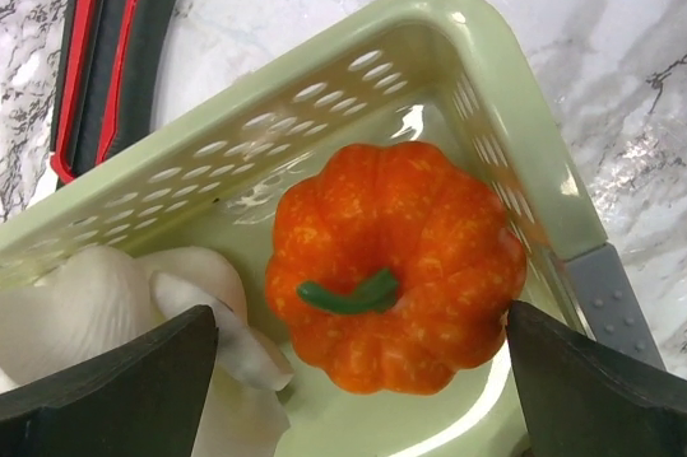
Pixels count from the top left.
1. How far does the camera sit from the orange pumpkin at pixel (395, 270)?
From where the picture was taken, the orange pumpkin at pixel (395, 270) is about 5.7 inches away.
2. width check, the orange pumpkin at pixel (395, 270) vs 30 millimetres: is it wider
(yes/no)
yes
